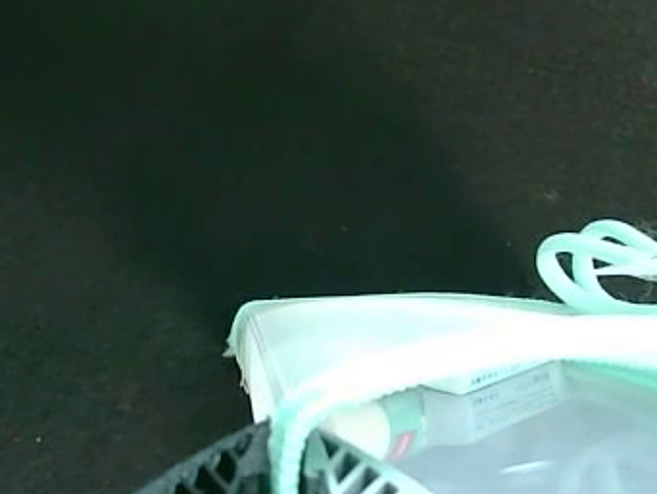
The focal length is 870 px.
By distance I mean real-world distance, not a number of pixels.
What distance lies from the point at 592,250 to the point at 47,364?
0.577 ft

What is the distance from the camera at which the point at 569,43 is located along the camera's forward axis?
293 millimetres

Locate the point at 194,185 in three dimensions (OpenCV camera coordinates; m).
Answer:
(-0.042, -0.019, 0.281)

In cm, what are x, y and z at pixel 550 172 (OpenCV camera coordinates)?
(7.3, -2.4, 28.5)

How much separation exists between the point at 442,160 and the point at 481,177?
0.014 m

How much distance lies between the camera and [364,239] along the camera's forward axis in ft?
0.918

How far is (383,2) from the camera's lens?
11.56 inches

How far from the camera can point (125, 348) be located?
0.272 metres

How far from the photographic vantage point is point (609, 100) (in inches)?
11.43

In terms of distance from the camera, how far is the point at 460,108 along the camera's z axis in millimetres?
288

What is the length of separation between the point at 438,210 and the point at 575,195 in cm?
4.5

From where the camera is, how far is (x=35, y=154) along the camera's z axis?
28.1 centimetres

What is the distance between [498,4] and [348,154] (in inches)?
2.80

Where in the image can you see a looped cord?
[609, 256]

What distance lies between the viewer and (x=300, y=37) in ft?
0.954
